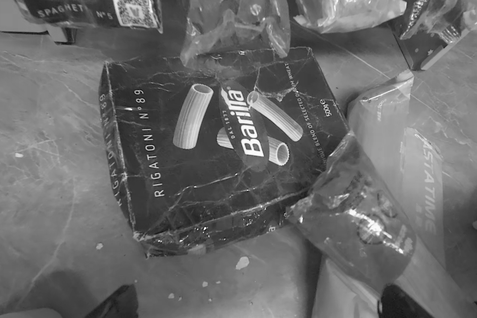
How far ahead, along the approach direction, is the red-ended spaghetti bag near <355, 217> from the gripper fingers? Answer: Roughly 7.4 centimeters ahead of the tips.
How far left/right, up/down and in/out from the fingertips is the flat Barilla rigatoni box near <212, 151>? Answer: The fingertips need to go 3.6 centimeters left, 0.2 centimeters up and 11.7 centimeters forward.
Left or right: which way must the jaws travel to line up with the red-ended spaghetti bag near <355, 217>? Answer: Hmm, right.
